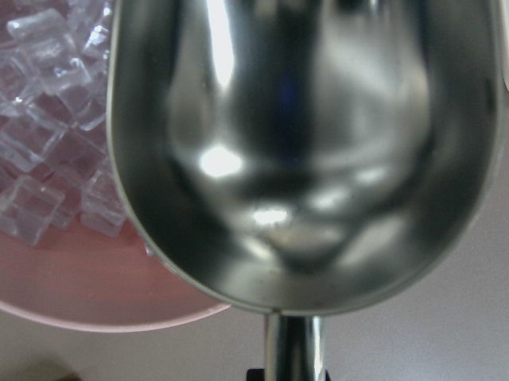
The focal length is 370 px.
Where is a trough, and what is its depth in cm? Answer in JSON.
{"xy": [302, 152], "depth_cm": 12.5}
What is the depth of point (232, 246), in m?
0.119
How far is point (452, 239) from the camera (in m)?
0.120
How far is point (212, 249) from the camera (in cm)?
11.8
